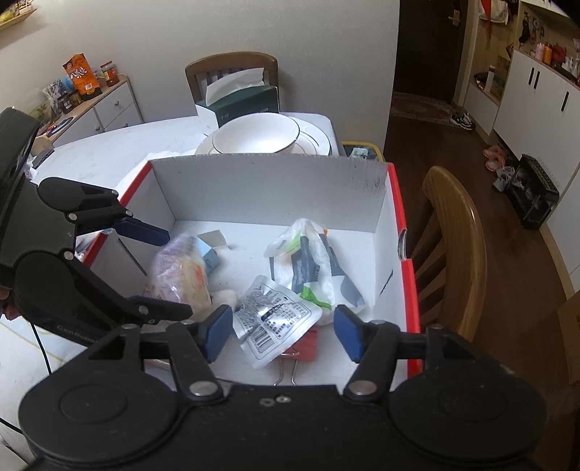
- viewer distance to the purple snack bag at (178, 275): 21 cm.
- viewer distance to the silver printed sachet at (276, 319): 21 cm.
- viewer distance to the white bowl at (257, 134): 36 cm.
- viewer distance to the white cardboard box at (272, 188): 30 cm.
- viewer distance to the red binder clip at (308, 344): 23 cm.
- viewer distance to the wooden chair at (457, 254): 30 cm.
